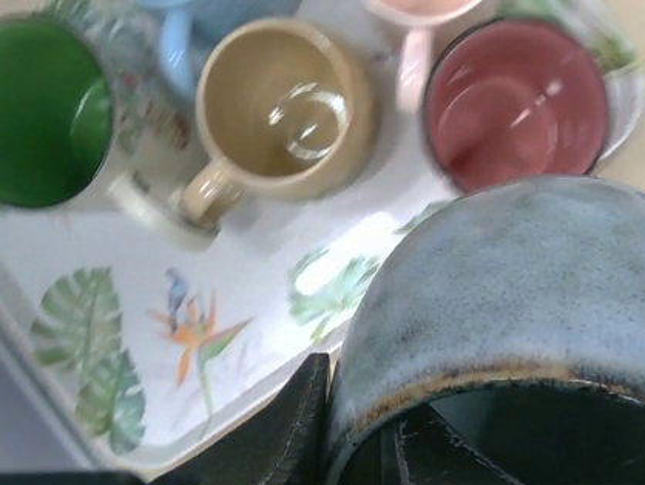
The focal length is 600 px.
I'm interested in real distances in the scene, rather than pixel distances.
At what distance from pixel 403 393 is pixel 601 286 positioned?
0.04 meters

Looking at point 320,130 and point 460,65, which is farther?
point 320,130

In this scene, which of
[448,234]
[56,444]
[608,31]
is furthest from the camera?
[56,444]

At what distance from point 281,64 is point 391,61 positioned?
0.08m

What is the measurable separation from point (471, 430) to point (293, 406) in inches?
2.64

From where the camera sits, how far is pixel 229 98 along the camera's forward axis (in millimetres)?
348

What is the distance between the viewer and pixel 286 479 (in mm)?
76

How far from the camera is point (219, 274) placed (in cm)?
43.0

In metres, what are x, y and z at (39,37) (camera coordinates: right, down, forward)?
(-0.150, -0.109, 0.341)

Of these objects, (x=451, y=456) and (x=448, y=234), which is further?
(x=448, y=234)

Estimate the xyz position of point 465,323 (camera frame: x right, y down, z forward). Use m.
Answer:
(0.022, 0.013, 0.092)

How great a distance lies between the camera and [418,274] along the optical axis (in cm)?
10.9

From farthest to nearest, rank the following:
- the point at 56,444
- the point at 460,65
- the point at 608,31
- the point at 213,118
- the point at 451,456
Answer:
the point at 56,444, the point at 608,31, the point at 213,118, the point at 460,65, the point at 451,456

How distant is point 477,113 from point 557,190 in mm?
274

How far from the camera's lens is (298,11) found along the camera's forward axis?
407 millimetres

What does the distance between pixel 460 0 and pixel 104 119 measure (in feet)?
0.83

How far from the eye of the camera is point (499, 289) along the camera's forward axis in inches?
3.72

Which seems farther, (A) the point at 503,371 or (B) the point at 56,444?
(B) the point at 56,444

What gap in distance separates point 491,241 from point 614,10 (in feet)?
1.10

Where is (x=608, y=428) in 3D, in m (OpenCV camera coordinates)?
(0.070, 0.046, 0.139)

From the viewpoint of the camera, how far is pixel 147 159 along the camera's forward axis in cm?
35.1

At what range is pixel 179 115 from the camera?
14.97 inches

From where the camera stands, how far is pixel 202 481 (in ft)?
0.24
